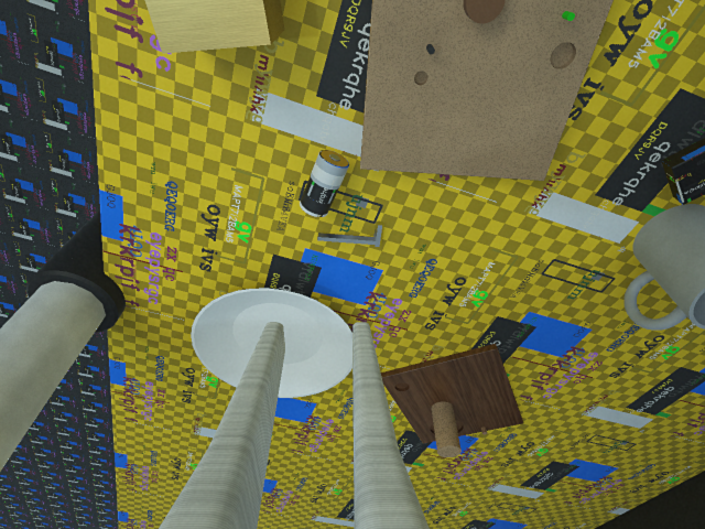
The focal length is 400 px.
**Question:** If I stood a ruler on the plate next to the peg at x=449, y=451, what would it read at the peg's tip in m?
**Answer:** 0.060

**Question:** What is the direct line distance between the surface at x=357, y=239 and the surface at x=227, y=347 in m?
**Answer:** 0.217

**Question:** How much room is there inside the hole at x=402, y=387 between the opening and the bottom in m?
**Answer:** 0.004

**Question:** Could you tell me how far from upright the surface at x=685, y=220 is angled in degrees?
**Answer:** 0

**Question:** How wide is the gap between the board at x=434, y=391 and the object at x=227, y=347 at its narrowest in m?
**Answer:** 0.051

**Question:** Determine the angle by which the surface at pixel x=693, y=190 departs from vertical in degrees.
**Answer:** 90

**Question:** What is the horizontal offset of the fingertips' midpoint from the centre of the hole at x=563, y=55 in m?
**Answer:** 0.159

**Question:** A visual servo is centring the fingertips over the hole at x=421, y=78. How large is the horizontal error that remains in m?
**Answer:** 0.067

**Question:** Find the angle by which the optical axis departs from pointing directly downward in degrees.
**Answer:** 38

